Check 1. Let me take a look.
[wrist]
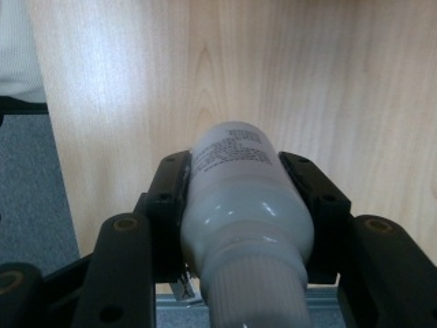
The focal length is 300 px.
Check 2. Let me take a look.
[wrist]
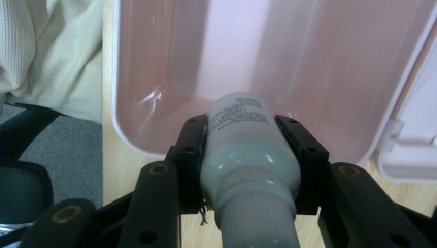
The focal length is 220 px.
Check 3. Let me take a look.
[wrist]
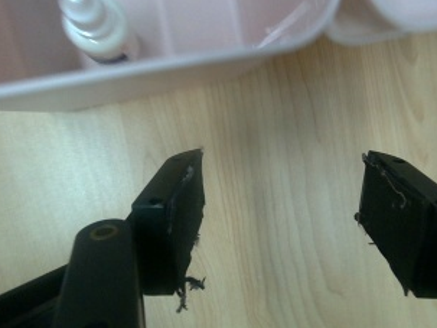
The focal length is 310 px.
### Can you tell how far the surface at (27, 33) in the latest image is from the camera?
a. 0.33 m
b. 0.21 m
b

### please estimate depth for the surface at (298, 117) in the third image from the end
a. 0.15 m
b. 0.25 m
b

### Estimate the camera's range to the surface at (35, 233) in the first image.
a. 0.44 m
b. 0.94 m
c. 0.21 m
b

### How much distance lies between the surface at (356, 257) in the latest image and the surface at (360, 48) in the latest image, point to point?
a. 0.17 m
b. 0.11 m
a

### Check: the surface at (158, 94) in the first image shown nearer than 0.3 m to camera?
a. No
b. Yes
b

